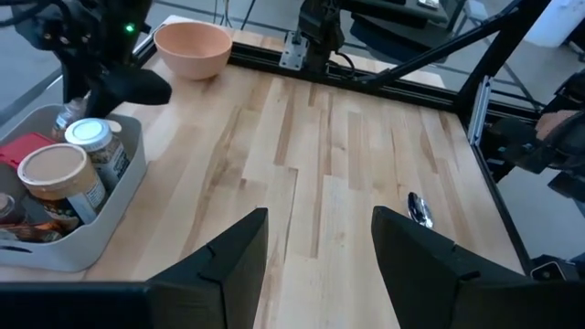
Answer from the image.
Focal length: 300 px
Tell me whether the cork lid near (51, 167) is left or right of the end effector.
Left.

Moving forward 270 millimetres along where it's aimed, does the hand stay short of the cork lid near (51, 167)? (Y/N)
N

Along the approach vector, what's the offset from the TCP to the white-lidded jar near (88, 133) in mm?
Looks like 229 millimetres.

Sideways, where's the white-lidded jar near (88, 133) compared to the fingertips in mm?
246 millimetres left or so.

